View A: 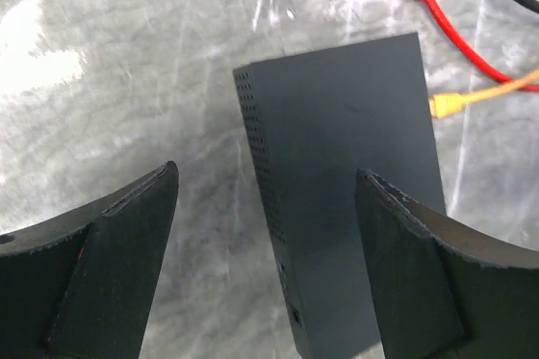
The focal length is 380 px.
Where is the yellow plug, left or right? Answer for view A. right
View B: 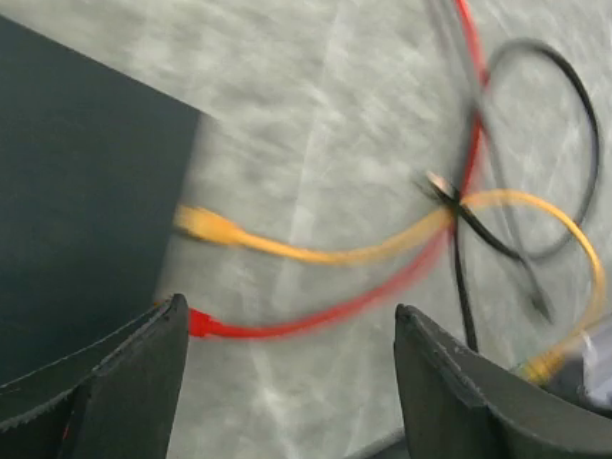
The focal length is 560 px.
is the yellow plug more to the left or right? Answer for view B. left
